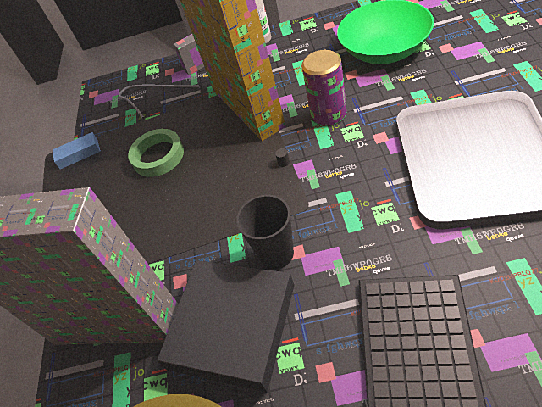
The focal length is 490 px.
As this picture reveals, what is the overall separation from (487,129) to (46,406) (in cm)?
79.1

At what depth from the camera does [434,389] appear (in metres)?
0.572

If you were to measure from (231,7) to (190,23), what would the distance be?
217 millimetres

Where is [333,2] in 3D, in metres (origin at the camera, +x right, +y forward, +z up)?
(0.293, 2.322, 0.948)

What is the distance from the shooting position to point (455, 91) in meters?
0.886

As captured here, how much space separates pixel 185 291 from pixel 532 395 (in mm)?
447

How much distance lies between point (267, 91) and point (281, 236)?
0.969 feet

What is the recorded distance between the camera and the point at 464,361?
585 mm

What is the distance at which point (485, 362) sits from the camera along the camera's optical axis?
596mm

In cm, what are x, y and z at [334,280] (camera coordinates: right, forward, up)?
(9.1, 70.3, -10.9)

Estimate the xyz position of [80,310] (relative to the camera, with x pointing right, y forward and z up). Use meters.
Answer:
(-0.248, 0.626, -0.139)

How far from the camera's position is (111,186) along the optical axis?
3.001 feet

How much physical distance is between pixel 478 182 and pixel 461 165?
4.1 centimetres

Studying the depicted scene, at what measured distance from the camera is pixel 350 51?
940 millimetres

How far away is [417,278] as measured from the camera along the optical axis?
2.179ft

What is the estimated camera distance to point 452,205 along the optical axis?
0.737 meters

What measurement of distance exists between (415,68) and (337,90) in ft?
0.673

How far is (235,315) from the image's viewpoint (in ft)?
2.161

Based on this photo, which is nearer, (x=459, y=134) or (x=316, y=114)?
(x=459, y=134)
